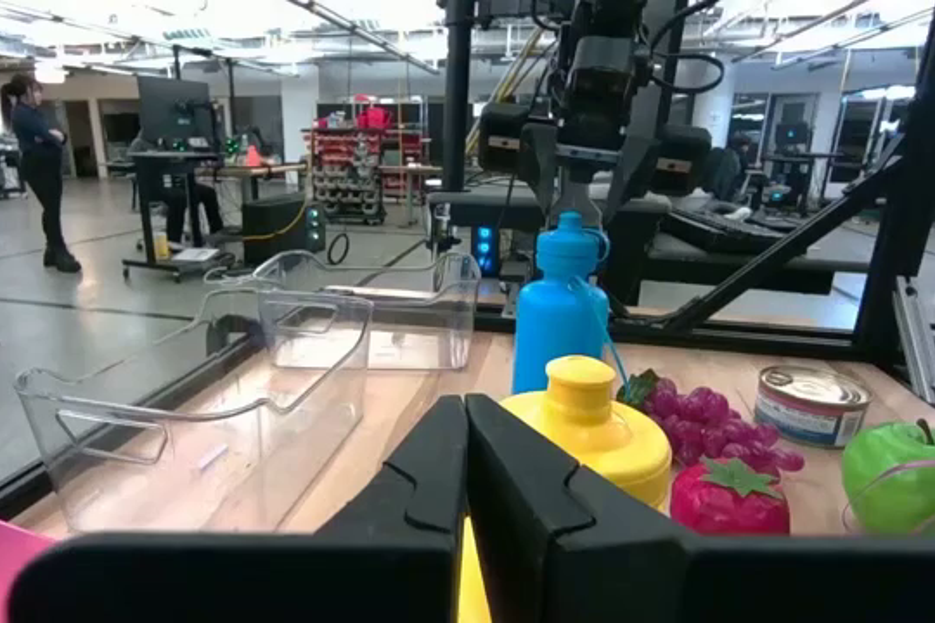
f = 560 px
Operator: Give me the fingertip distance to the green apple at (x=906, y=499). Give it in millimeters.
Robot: The distance from the fingertips to the green apple at (x=906, y=499) is 382 mm.
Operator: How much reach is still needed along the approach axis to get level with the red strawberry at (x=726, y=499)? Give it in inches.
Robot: To be level with the red strawberry at (x=726, y=499), the gripper must still advance 6.5 in.
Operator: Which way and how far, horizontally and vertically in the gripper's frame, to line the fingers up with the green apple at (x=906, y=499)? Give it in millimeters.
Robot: To line the gripper up with the green apple at (x=906, y=499) in its own frame, it should move 290 mm right and 165 mm down.
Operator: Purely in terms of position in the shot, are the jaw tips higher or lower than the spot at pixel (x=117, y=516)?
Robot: In the shot, the jaw tips appear higher than the spot at pixel (x=117, y=516).
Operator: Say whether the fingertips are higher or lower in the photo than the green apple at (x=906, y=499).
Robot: In the photo, the fingertips appear higher than the green apple at (x=906, y=499).
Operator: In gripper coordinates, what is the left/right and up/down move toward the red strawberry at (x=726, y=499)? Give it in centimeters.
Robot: The sideways and vertical offset from the gripper's axis to the red strawberry at (x=726, y=499) is 16.6 cm right and 14.9 cm down.
